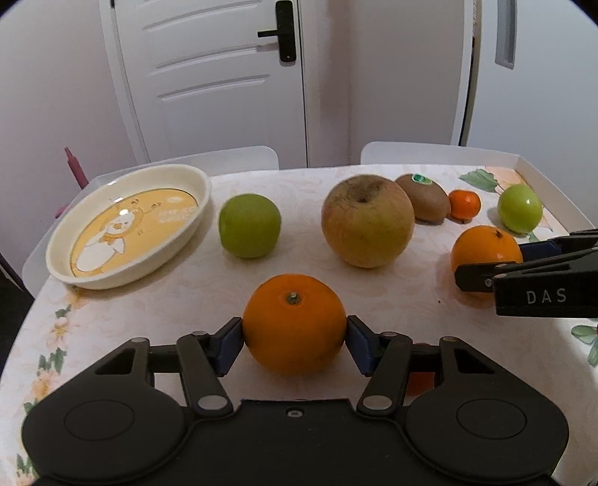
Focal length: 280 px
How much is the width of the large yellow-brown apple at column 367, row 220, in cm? 7.0cm
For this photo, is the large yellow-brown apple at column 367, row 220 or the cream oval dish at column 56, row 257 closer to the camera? the large yellow-brown apple
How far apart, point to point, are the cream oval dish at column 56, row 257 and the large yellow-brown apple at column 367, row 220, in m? 0.303m
